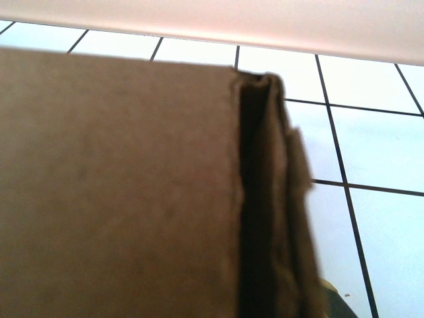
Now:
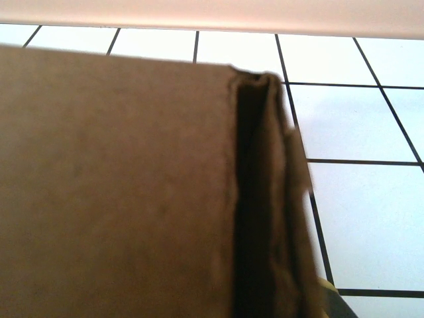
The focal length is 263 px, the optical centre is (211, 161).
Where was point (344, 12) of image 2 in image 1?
[386, 38]
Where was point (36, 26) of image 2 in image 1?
[83, 31]
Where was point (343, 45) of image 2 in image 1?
[384, 70]
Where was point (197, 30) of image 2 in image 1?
[237, 45]
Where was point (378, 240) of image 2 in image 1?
out of view
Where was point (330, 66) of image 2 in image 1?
[371, 91]
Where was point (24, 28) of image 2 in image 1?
[71, 32]
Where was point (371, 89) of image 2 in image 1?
[414, 118]
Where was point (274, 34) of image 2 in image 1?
[314, 54]
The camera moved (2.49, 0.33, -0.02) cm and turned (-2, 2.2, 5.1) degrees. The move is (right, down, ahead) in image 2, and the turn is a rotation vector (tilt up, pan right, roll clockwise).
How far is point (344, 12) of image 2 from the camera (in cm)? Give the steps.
Same point in image 1: (386, 38)
Lens distortion: small
With the camera's turn undone = (386, 38) rotated by (2, -2.2, -5.1) degrees = (363, 15)
Disparity in x = 363 - 344 = 19 px
Pixels from centre = 363 - 211 = 152 px
Depth = (focal length * move right - pixels from centre * move ahead) / disparity = (263 * 2.49 - 152 * (-0.02)) / 19 = (654.87 - (-3.04)) / 19 = 657.91 / 19 = 34.6 cm
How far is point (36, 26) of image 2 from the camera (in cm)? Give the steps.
Same point in image 1: (83, 31)
Lens distortion: small
With the camera's turn undone = (83, 31) rotated by (2, -2.2, -5.1) degrees = (56, 29)
Disparity in x = 56 - 36 = 20 px
Pixels from centre = 56 - 211 = -155 px
Depth = (focal length * move right - pixels from centre * move ahead) / disparity = (263 * 2.49 - (-155) * (-0.02)) / 20 = (654.87 - 3.1) / 20 = 651.77 / 20 = 32.6 cm
